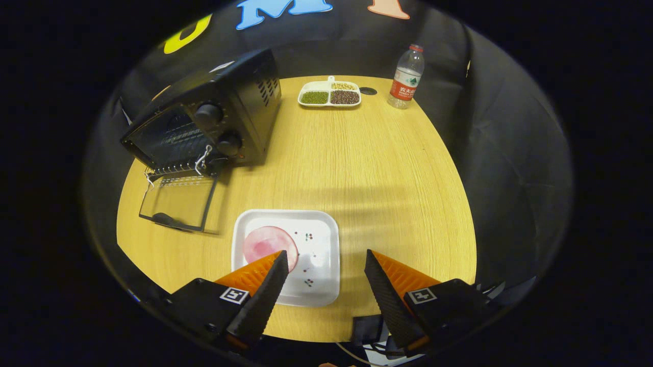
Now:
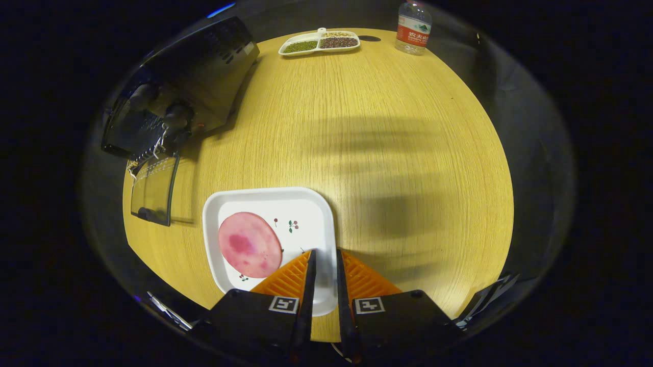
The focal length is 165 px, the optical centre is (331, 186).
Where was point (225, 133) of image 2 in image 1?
[256, 167]
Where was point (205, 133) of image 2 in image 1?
[237, 163]
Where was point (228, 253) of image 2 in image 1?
[251, 256]
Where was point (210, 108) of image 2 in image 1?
[249, 145]
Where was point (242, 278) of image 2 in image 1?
hidden
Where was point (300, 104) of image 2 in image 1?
[317, 154]
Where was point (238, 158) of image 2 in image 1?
[269, 188]
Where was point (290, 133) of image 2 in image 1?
[311, 175]
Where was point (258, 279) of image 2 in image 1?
hidden
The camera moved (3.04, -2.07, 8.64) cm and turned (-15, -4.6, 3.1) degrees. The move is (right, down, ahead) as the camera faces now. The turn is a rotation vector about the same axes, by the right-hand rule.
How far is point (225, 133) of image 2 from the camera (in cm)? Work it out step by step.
Match in image 1: (256, 167)
Lens distortion: too large to triangulate
Depth ≈ 19.3 cm
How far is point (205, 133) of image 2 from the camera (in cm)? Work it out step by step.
Match in image 1: (237, 163)
Lens distortion: too large to triangulate
Depth ≈ 20.5 cm
